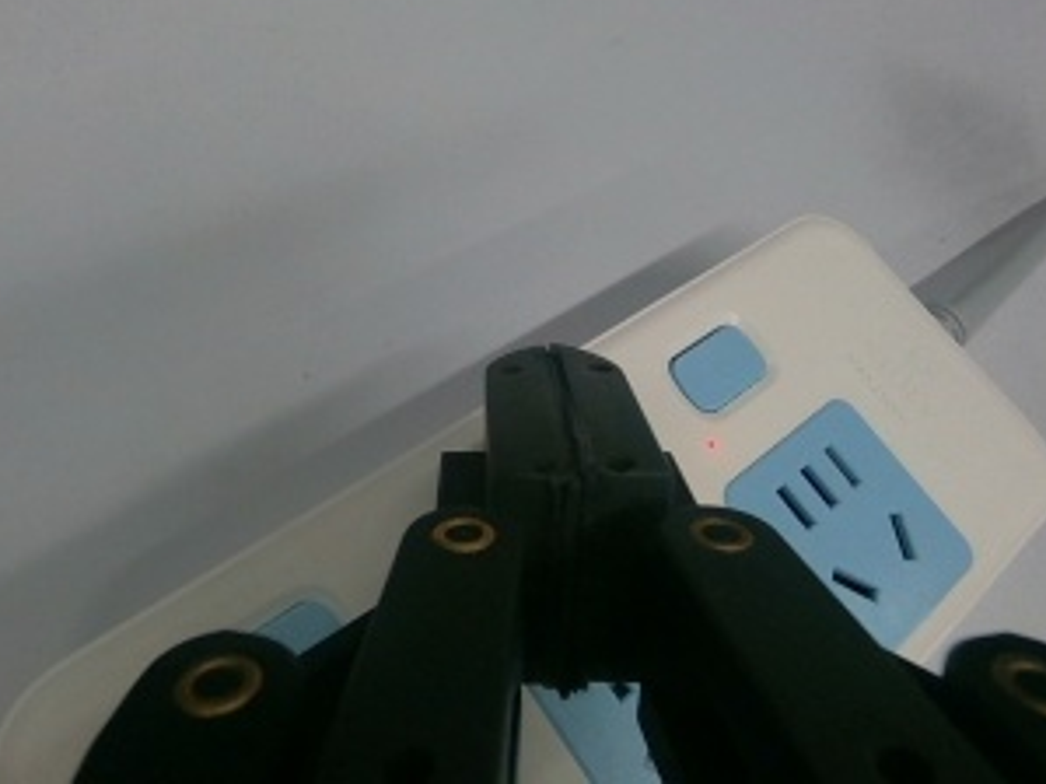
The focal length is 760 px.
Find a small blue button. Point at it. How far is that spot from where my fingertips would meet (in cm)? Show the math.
Where the fingertips would meet: at (540, 414), depth ≈ 11.4 cm
Small blue button: at (722, 365), depth ≈ 12.9 cm
Ahead = object depth - fingertip depth = 12.9 - 11.4 = 1.5 cm
Right of the fingertips ≈ 3.2 cm
Down from the fingertips ≈ -0.7 cm
Distance = √(ahead² + right² + down²) = √(1.5² + 3.2² + (-0.7)²) = 3.6 cm
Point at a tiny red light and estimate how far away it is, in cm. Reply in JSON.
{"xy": [711, 446], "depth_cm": 12.2}
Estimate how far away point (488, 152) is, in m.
0.176
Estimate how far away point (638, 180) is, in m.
0.184
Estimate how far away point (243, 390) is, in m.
0.139
